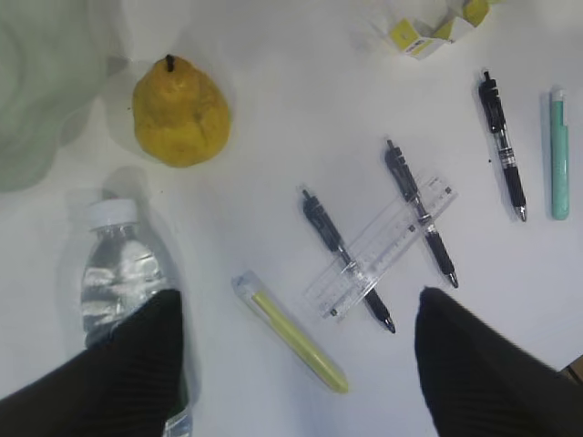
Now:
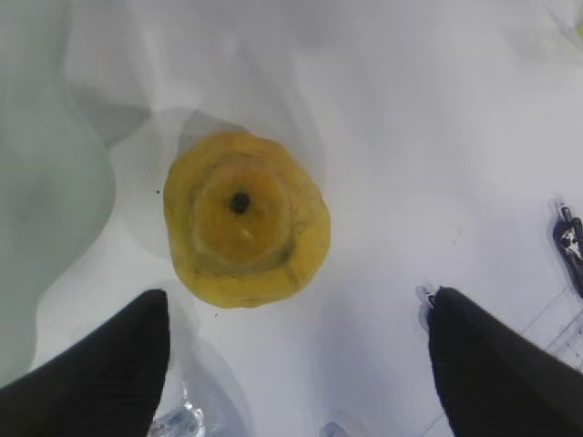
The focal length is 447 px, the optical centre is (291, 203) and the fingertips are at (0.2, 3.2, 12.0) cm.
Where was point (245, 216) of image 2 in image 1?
[172, 73]
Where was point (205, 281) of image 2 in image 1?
[153, 132]
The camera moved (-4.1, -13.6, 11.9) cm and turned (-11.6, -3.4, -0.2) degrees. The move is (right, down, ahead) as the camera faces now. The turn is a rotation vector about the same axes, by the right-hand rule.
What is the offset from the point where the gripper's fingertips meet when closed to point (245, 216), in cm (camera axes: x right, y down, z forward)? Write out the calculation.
Match in image 1: (172, 73)
Lens distortion: small
Corrected for the turn = (172, 73) rotated by (11.6, 3.4, 0.2) degrees = (192, -30)
Parallax in y = -30 - 216 = -246 px
Pixels from centre = -30 - 203 = -233 px
Depth = (focal length * move down - pixels from centre * move ahead) / parallax = (447 * (-13.6) - (-233) * 11.9) / (-246) = (-6079.2 - (-2772.7)) / (-246) = -3306.5 / (-246) = 13.4 cm
Right of the camera = (x - centre x) * depth / focal length = (245 - 291) * 13.4 / 447 = -1.4 cm
Down from the camera = (y - centre y) * depth / focal length = (216 - 203) * 13.4 / 447 = 0.4 cm
Offset = (right, down, depth) - fingertips = (-1.4, 0.4, 13.4) - (0.2, 3.2, 12.0) = (-1.6, -2.8, 1.4) cm
Between the fingers? no
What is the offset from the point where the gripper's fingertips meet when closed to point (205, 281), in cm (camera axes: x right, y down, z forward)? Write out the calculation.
Match in image 1: (153, 132)
Lens distortion: small
Corrected for the turn = (153, 132) rotated by (11.6, 3.4, 0.2) degrees = (175, 36)
Parallax in y = 36 - 281 = -245 px
Pixels from centre = 36 - 203 = -167 px
Depth = (focal length * move down - pixels from centre * move ahead) / parallax = (447 * (-13.6) - (-167) * 11.9) / (-245) = (-6079.2 - (-1987.3)) / (-245) = -4091.9 / (-245) = 16.7 cm
Right of the camera = (x - centre x) * depth / focal length = (205 - 291) * 16.7 / 447 = -3.2 cm
Down from the camera = (y - centre y) * depth / focal length = (281 - 203) * 16.7 / 447 = 2.9 cm
Offset = (right, down, depth) - fingertips = (-3.2, 2.9, 16.7) - (0.2, 3.2, 12.0) = (-3.4, -0.3, 4.7) cm
Between the fingers? no
